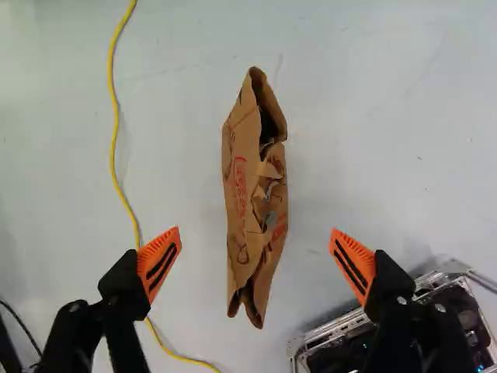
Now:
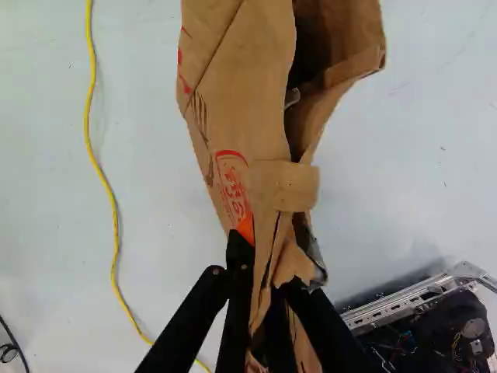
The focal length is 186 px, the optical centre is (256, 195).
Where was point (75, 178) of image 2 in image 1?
[102, 205]
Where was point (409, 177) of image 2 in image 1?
[392, 185]
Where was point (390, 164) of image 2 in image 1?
[373, 175]
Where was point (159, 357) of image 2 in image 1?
on the gripper
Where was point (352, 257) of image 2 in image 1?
hidden
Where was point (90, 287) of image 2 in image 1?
hidden
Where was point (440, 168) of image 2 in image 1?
[419, 175]
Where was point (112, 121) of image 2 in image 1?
[134, 156]
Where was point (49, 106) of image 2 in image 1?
[79, 147]
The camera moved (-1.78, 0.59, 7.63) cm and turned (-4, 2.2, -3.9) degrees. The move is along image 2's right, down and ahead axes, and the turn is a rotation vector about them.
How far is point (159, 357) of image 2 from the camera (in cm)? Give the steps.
In image 1: it moves with the camera, so can't triangulate
Estimated depth: about 7.9 cm
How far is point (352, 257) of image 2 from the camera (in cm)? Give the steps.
In image 1: hidden, so can't triangulate
Estimated depth: about 53.6 cm
